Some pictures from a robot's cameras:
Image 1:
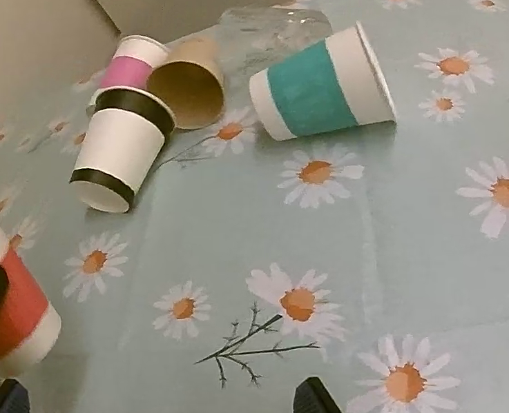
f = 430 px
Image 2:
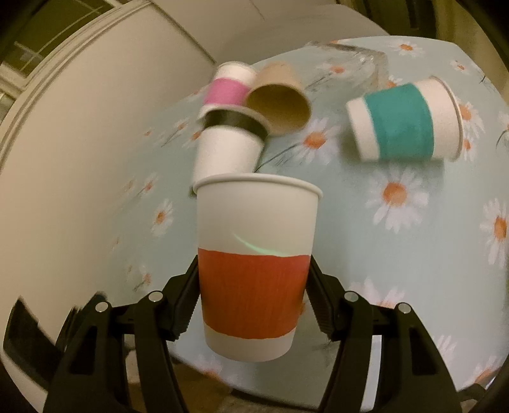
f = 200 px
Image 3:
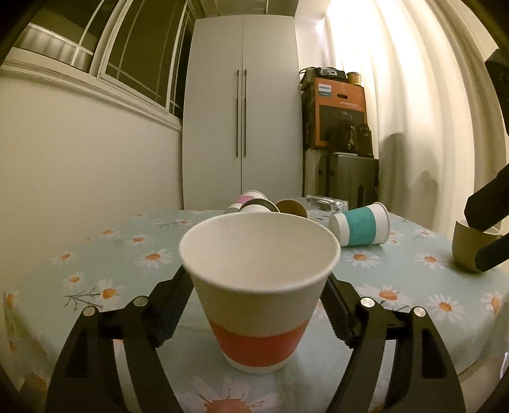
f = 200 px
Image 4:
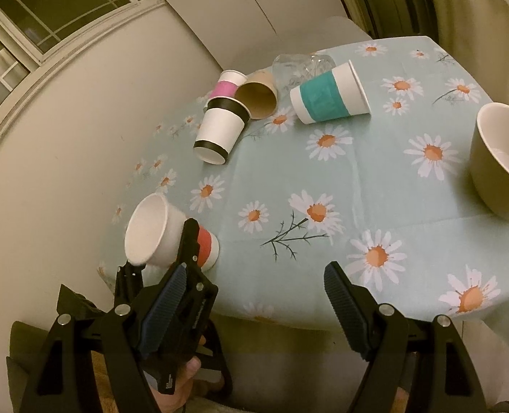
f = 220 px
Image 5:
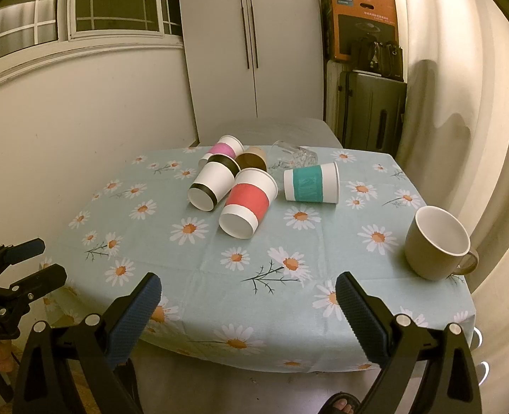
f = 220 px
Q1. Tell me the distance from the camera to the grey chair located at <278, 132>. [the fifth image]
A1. Around 80.2 centimeters.

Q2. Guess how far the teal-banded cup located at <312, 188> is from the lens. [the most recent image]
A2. Around 34.4 centimeters.

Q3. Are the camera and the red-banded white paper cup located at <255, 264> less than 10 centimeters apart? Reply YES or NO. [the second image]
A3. YES.

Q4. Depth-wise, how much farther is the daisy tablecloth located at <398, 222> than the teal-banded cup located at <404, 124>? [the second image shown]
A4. Around 3.2 centimeters.

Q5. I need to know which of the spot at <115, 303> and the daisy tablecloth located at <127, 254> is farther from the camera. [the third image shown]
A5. The daisy tablecloth located at <127, 254>.

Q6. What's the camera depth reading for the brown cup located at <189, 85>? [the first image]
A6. Around 35.8 centimeters.

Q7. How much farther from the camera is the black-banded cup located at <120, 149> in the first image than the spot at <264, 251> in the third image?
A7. 22.8 centimeters.

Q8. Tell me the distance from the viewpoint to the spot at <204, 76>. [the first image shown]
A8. Around 34.9 centimeters.

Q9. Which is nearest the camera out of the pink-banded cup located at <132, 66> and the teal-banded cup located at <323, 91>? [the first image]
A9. The teal-banded cup.

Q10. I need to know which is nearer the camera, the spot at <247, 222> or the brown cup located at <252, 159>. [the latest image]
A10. The spot at <247, 222>.

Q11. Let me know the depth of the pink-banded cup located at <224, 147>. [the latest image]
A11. Around 46.0 centimeters.

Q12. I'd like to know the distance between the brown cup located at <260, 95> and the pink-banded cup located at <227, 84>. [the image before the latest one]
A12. Around 8.9 centimeters.

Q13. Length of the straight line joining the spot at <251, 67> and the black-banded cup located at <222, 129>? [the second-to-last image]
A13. Around 146.2 centimeters.

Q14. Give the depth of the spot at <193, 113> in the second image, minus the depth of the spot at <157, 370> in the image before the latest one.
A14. 21.5 centimeters.

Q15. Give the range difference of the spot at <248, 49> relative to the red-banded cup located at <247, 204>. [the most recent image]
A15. Around 95.1 centimeters.

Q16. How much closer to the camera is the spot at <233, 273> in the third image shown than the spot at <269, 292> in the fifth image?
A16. 16.7 centimeters.

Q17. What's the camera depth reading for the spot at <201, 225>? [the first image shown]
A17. Around 30.3 centimeters.

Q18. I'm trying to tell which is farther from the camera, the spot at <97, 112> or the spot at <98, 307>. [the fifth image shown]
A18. The spot at <97, 112>.

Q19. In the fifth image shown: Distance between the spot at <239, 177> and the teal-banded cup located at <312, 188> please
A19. Around 11.9 centimeters.

